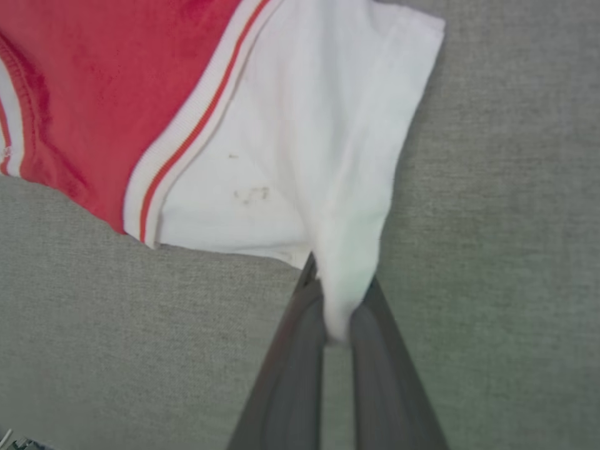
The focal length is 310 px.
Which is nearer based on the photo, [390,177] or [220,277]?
[390,177]

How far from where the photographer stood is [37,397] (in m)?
0.177

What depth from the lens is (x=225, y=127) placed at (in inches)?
4.89

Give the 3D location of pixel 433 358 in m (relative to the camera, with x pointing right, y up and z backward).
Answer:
(0.048, -0.048, -0.104)

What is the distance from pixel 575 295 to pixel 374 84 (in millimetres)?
98

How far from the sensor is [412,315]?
0.352 feet

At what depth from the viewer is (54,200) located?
0.542ft

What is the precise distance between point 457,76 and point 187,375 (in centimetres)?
16.5

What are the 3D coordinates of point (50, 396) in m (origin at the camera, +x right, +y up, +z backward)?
(-0.135, -0.093, -0.173)

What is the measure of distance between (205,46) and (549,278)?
0.156 meters

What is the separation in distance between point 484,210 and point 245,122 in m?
0.095

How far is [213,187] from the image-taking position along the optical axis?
12.4cm

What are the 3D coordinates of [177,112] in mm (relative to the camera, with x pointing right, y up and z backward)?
(-51, 47, -131)

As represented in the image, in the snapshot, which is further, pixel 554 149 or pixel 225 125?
pixel 225 125

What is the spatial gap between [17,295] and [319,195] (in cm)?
18.5

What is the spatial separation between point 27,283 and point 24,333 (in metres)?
0.029

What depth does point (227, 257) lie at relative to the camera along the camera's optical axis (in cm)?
13.2

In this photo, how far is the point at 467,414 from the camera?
100 millimetres

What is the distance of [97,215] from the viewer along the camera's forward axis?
5.99 inches

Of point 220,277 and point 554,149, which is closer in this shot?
point 554,149

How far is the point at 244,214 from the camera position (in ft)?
0.390
